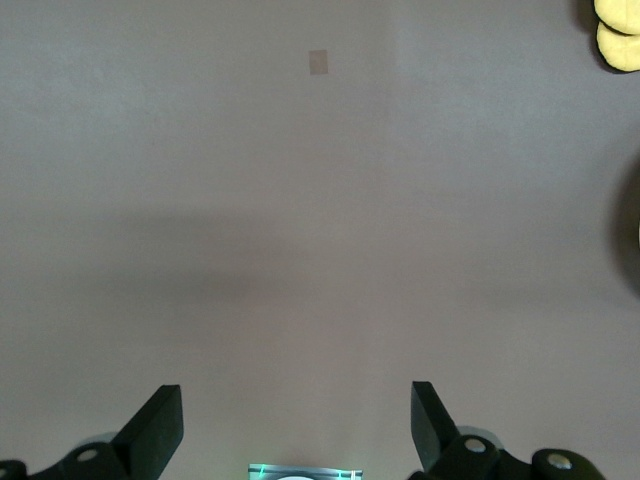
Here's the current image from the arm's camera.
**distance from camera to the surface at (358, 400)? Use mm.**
617

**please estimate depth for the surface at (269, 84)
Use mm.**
509

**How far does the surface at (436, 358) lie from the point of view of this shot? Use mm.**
595

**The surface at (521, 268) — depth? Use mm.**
558

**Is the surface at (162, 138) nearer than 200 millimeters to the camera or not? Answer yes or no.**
no

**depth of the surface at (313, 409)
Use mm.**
623

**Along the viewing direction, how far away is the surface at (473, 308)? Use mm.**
574

